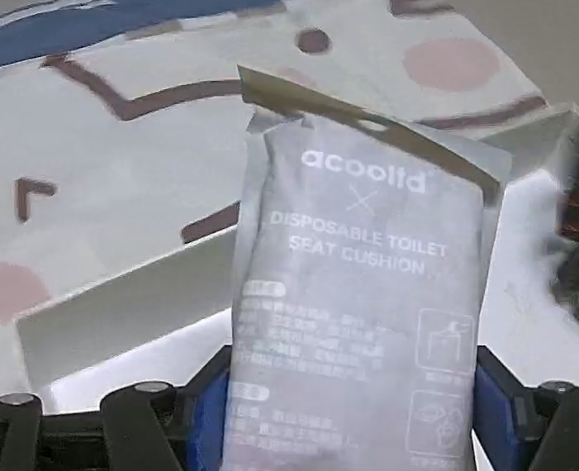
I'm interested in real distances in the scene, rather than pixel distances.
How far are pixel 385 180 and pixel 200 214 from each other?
0.178m

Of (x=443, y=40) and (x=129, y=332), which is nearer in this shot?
(x=129, y=332)

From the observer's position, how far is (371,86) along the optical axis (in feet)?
1.283

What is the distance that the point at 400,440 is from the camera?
12.3cm

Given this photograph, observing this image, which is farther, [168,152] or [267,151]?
[168,152]

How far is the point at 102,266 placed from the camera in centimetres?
28.3

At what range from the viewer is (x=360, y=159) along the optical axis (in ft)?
0.482

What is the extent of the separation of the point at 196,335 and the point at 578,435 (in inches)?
7.75

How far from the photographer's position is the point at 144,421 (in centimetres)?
9.4

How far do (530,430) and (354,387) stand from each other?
0.038 meters

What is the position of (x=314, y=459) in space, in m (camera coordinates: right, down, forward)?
(0.004, 0.046, 0.120)

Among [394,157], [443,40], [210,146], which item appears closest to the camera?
[394,157]

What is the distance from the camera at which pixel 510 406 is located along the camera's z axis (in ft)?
0.366

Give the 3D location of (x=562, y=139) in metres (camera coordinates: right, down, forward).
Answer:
(0.161, -0.057, 0.338)

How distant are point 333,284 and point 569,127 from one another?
26.1 centimetres

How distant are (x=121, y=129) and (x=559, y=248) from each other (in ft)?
0.811

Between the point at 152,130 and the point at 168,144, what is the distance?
0.013 metres

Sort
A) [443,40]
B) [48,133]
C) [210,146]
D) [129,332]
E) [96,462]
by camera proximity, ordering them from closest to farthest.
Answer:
1. [96,462]
2. [129,332]
3. [48,133]
4. [210,146]
5. [443,40]

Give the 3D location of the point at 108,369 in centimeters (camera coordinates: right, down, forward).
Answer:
(-7.6, 5.6, 24.5)

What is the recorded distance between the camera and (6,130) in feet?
1.005

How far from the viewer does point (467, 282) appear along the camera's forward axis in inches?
5.48

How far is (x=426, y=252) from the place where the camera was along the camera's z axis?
14.0cm

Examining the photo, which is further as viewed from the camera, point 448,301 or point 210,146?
point 210,146
